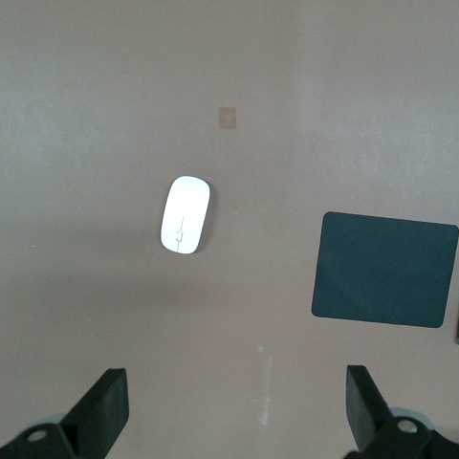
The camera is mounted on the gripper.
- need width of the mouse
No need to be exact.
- 6 centimeters
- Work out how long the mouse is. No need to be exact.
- 11 centimeters
